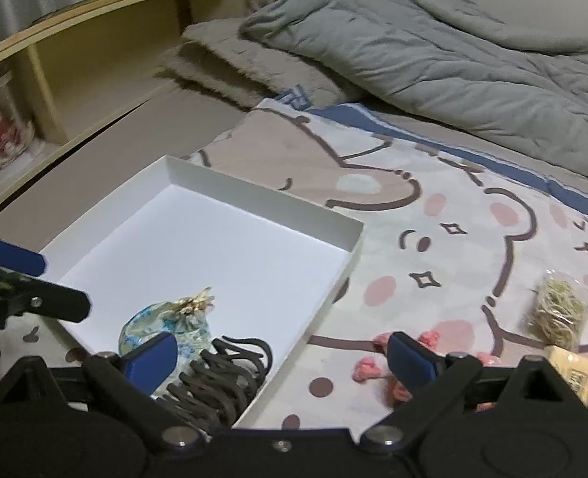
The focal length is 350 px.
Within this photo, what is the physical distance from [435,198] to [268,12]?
1.666 ft

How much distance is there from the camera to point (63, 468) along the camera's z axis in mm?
38

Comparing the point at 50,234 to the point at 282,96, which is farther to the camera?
the point at 282,96

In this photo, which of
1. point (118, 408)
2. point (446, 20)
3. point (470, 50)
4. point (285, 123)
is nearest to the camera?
point (118, 408)

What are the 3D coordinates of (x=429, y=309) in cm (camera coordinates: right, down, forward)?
(13.8, 7.1, 33.4)

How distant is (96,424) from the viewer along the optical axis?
0.168 feet

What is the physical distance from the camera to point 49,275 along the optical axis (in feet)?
1.176

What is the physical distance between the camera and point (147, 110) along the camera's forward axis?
2.446 feet

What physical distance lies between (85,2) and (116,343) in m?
0.704

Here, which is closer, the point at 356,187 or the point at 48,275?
the point at 48,275

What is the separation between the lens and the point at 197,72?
78.1 centimetres

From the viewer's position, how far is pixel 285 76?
26.85 inches

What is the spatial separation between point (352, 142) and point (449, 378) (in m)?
0.532

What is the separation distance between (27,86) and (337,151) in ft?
2.215

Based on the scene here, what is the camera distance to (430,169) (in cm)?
49.4

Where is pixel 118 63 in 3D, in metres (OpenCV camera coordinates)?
(-0.531, -0.541, 0.873)

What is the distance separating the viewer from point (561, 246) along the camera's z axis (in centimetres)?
37.7
